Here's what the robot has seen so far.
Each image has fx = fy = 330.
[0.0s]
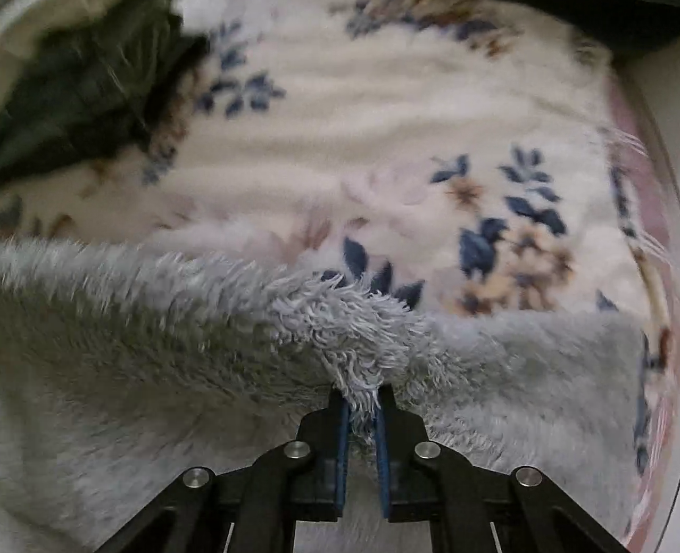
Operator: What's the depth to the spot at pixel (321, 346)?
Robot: 11.2 centimetres
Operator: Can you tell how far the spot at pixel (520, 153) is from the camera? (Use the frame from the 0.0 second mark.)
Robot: 22.2 centimetres
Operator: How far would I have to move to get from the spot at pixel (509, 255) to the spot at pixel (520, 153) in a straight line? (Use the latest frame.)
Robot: 9.4 centimetres
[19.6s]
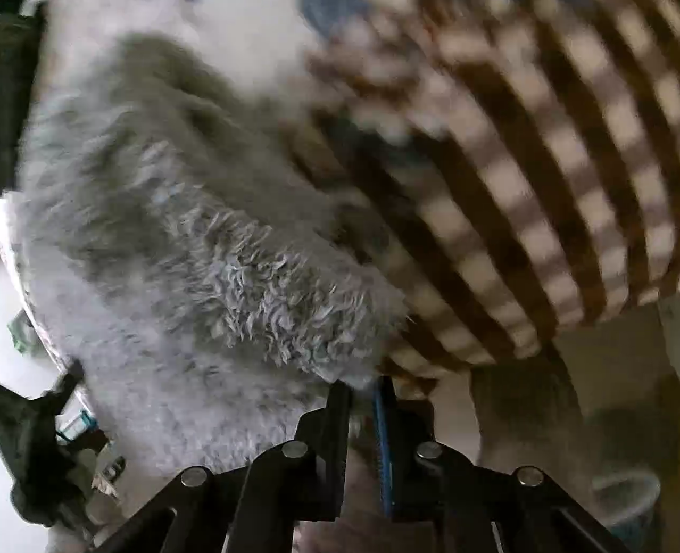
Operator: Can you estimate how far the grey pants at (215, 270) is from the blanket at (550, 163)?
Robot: 12.9 centimetres
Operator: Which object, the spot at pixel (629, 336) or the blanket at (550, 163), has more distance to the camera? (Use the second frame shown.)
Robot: The spot at pixel (629, 336)
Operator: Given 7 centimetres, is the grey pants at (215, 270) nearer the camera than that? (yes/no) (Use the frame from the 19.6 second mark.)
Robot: No
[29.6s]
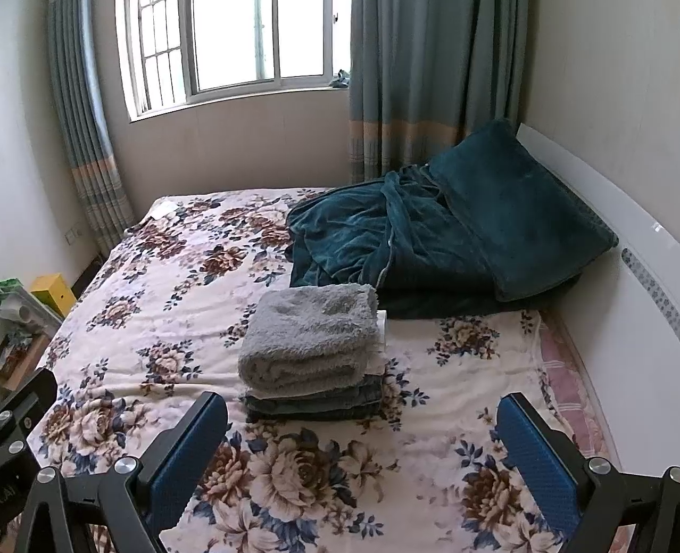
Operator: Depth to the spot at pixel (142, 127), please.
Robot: 167.1 centimetres
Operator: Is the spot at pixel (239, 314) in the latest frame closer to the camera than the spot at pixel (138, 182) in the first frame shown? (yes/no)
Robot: No
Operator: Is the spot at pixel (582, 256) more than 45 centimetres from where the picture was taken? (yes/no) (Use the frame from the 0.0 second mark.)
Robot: No
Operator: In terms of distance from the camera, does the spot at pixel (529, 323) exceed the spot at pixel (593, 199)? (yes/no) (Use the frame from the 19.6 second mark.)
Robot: Yes
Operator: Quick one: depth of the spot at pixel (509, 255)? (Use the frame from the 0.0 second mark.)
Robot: 20.1 centimetres
